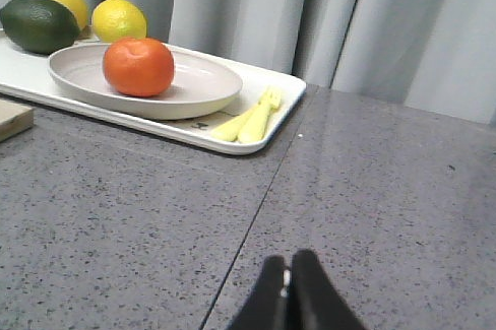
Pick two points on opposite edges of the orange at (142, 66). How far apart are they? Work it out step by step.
Real size ≈ 6.8 cm
Edges: (102, 65), (173, 68)
Size in the image = √((173 - 102)² + (68 - 65)²) = 71 px
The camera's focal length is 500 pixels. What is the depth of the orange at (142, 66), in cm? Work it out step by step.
Depth = focal length · real size / size in the image = 500 · 6.8 / 71 = 47.9 cm
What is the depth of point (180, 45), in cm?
71.4
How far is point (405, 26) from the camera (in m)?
0.67
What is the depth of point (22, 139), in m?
0.40
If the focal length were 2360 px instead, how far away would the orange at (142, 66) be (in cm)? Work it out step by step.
Depth = focal length · real size / size in the image = 2360 · 6.8 / 71 = 226.0 cm
